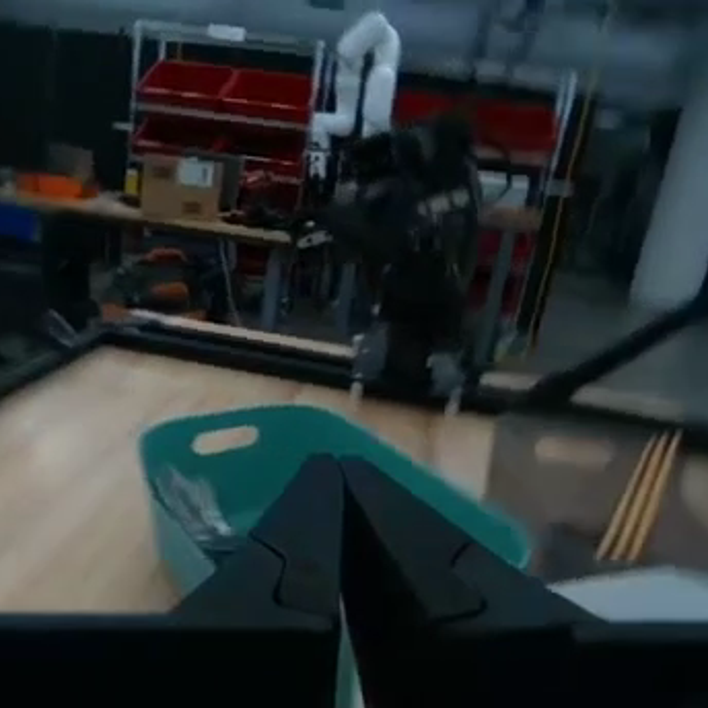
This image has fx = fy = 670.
**Question:** To point directly at the gold fork, which way does the arm need to shift in the wrist camera view, upward or downward?
**Answer:** down

**Question:** how far till the fingertips are even with the gold fork
Roughly is fine.
**Answer:** 28 cm

**Question:** What direction, left or right, puts the gripper in line with the gold fork?
**Answer:** right

